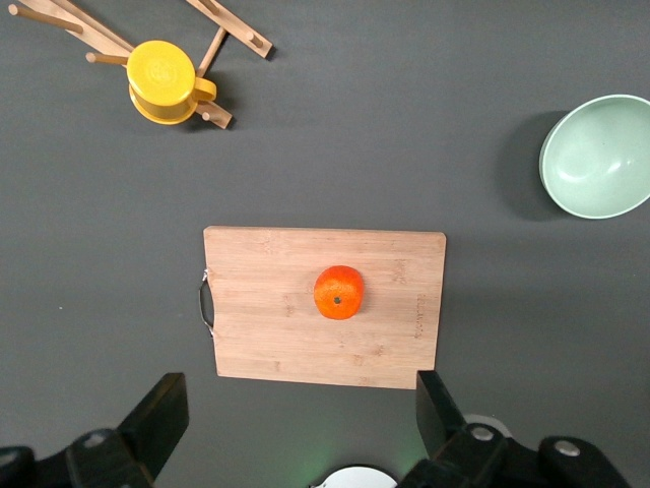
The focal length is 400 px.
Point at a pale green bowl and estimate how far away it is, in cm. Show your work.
Pixel: (594, 158)
Endpoints: (594, 100), (594, 218)
Size in the image = 218 - 100 = 118 px
True size ≈ 13.2 cm
Distance = focal length · true size / size in the image = 400 · 13.2 / 118 = 44.7 cm
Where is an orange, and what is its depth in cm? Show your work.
Pixel: (339, 284)
Endpoints: (338, 265), (338, 318)
Size in the image = 318 - 265 = 53 px
True size ≈ 6.8 cm
Distance = focal length · true size / size in the image = 400 · 6.8 / 53 = 51.3 cm
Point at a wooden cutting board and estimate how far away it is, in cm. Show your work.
Pixel: (271, 332)
Endpoints: (214, 304), (439, 311)
Size in the image = √((439 - 214)² + (311 - 304)²) = 225 px
True size ≈ 32.2 cm
Distance = focal length · true size / size in the image = 400 · 32.2 / 225 = 57.2 cm
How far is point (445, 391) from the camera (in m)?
0.131
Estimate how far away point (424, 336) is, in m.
0.558
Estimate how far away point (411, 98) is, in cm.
48.5
